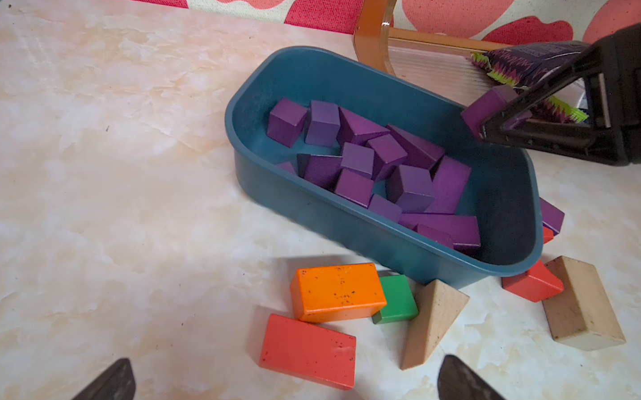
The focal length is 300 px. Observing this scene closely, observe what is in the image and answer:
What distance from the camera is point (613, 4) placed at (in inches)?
21.30

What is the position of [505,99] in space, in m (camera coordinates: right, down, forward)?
(0.121, -0.063, 0.219)

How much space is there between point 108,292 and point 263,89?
0.198 meters

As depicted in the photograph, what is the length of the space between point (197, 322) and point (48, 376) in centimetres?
8.6

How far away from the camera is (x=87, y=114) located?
0.865ft

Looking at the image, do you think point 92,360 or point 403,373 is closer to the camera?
point 92,360

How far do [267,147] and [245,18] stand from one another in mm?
248

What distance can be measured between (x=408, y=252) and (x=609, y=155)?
0.369 ft

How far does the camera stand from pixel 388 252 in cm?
23.3

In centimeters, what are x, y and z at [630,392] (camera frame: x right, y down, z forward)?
(22.9, 13.5, 25.7)

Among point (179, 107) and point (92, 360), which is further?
point (179, 107)

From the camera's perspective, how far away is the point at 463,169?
0.308 meters

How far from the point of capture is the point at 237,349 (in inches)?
7.62

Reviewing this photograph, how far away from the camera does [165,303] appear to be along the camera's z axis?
0.642 feet

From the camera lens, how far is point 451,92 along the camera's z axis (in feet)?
1.442

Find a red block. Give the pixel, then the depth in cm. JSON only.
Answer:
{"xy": [307, 351], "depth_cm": 19.2}

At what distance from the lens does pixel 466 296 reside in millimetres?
229

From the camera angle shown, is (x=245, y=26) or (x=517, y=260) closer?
(x=517, y=260)
